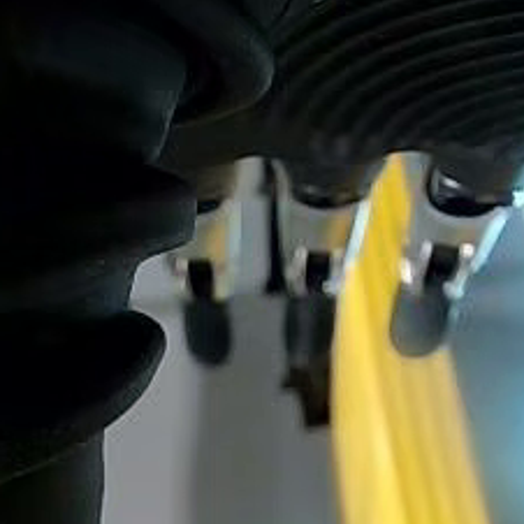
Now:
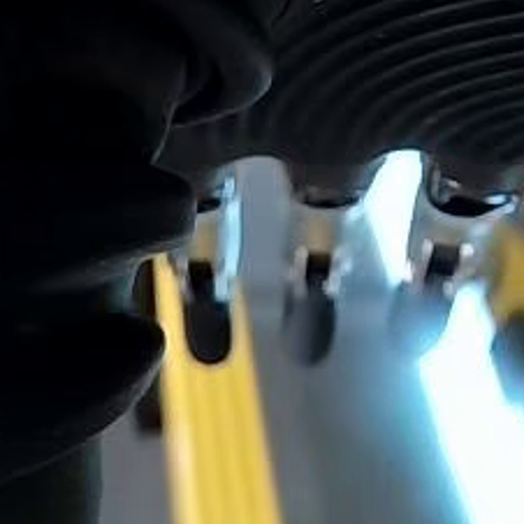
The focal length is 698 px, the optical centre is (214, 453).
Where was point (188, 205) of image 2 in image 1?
on the gripper
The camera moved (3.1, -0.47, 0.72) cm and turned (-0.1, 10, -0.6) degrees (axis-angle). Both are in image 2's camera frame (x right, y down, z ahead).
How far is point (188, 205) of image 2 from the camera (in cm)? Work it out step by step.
In image 1: it moves with the camera, so can't triangulate
Estimated depth ~ 6.9 cm
